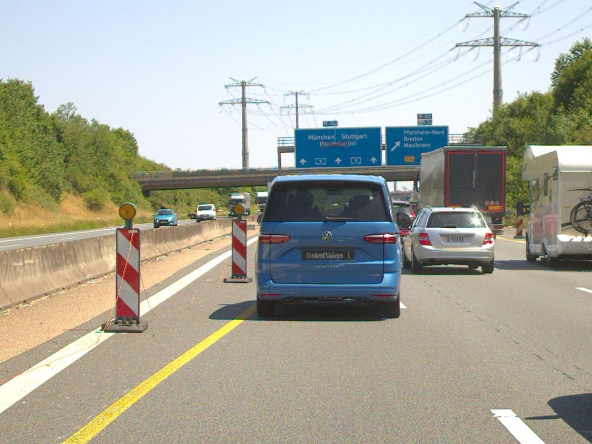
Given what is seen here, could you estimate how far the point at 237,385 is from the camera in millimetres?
13663

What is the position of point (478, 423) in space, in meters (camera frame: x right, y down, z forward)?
(1.25, 1.37, 11.37)

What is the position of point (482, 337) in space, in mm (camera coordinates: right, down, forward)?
(2088, 1284, 18629)

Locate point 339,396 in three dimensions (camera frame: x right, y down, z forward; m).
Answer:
(0.34, 1.34, 12.87)

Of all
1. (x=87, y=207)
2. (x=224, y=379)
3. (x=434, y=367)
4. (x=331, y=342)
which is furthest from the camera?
(x=87, y=207)

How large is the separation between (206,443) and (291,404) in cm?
218

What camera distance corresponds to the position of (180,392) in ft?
43.2

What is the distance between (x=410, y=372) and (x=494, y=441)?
408 cm

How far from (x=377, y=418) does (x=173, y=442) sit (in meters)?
1.79

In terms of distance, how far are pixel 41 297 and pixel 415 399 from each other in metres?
13.6

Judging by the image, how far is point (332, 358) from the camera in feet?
52.5

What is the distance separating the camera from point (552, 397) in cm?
1293

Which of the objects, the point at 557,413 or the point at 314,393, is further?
the point at 314,393

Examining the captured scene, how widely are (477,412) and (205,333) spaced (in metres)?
7.53

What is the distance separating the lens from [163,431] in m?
10.9

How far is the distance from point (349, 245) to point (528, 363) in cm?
552

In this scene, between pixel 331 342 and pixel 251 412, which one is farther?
pixel 331 342

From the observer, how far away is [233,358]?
52.4ft

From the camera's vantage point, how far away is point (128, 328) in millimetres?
19290

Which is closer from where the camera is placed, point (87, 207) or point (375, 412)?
point (375, 412)

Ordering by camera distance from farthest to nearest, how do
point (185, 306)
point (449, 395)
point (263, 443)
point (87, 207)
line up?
point (185, 306), point (87, 207), point (449, 395), point (263, 443)

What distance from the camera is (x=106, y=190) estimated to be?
19.3 meters

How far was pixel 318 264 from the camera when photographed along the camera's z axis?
20.9 meters
